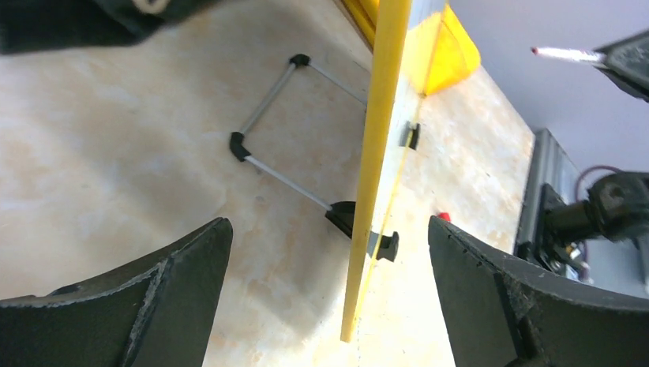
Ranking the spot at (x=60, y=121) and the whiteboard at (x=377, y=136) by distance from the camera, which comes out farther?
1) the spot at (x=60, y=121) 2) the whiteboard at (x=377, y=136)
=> 1
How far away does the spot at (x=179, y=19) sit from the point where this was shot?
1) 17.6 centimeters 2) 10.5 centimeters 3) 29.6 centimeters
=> 3
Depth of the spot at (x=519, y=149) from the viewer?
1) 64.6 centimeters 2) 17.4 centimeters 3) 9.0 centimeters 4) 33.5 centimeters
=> 1
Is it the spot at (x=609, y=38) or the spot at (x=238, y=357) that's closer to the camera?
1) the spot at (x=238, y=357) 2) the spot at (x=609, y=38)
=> 1
